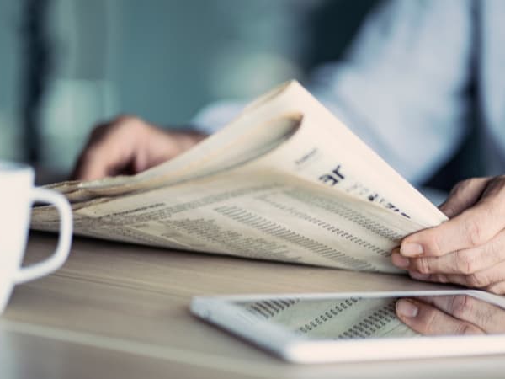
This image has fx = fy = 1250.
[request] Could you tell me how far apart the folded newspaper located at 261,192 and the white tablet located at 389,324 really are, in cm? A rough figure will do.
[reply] 13cm
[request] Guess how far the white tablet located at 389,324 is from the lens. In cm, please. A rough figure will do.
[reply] 74cm
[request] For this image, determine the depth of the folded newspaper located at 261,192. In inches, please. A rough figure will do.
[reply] 32in
